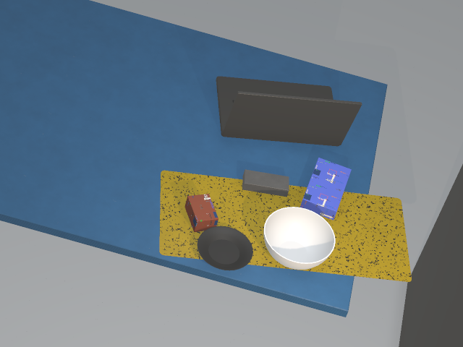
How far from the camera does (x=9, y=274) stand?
15.109 ft

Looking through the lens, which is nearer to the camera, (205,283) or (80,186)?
(80,186)

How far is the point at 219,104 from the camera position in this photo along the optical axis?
13.391 feet

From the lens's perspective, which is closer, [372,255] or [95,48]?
[372,255]

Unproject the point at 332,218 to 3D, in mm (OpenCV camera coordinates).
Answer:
(272, 122, 3881)

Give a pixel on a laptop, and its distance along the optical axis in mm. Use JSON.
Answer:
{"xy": [283, 111], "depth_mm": 3912}

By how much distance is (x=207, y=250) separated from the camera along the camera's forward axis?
3.719m

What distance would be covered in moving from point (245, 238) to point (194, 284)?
3.292 feet

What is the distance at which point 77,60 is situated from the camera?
4.103 meters

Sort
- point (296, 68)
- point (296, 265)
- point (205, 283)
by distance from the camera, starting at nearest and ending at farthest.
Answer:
1. point (296, 265)
2. point (296, 68)
3. point (205, 283)

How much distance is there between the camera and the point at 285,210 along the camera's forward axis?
377.8cm

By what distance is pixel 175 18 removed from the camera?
558.5 centimetres

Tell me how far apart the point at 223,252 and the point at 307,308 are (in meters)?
1.087

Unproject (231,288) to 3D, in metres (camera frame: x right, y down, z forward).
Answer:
(-0.001, 0.380, 4.745)

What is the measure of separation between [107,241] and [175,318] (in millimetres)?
990

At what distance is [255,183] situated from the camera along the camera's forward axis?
152.80 inches

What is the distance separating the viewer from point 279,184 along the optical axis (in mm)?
3895

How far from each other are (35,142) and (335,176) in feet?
2.680
